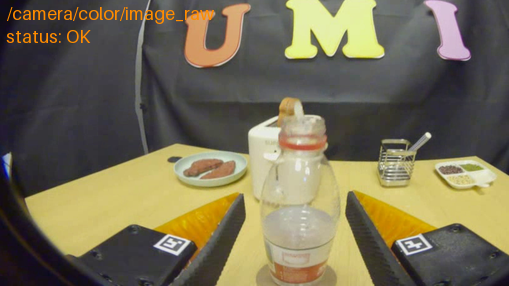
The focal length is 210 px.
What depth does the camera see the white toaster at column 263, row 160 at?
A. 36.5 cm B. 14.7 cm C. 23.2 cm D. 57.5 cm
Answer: A
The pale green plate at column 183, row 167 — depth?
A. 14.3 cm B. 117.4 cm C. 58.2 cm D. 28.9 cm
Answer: C
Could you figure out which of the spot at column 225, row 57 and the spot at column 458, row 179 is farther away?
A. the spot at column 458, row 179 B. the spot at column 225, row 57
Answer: B
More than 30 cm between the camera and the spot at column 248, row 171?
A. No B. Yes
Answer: B
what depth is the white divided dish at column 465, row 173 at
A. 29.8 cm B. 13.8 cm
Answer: A
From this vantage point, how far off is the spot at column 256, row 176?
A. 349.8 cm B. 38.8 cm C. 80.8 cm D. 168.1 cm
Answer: B
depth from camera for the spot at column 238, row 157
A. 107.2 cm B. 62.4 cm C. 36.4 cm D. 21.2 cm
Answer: B
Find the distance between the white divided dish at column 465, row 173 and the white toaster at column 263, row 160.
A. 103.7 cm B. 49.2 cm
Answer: B
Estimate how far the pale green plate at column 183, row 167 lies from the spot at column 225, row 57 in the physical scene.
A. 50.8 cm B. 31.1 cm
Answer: A
